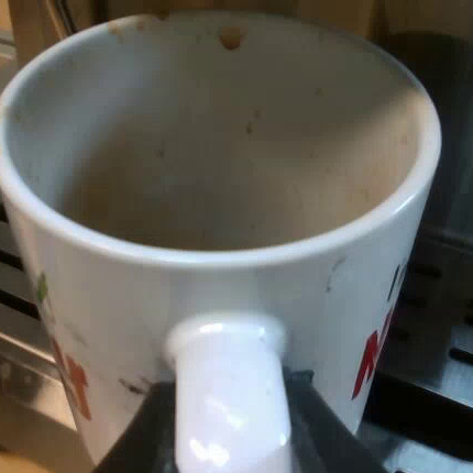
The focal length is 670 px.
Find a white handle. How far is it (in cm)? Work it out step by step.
Pixel: (233, 429)
Endpoints: (176, 424), (288, 419)
Span in the image = sqrt((288 - 176)^2 + (424 - 419)^2) = 112 px
Real span: about 1.6 cm
Depth = focal length * real span / span in the image = 670 * 1.6 / 112 = 9.6 cm
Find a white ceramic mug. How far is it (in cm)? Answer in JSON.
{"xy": [215, 175], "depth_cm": 18.9}
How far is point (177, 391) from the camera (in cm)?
10.1
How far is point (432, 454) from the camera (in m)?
0.19
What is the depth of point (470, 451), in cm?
19.9
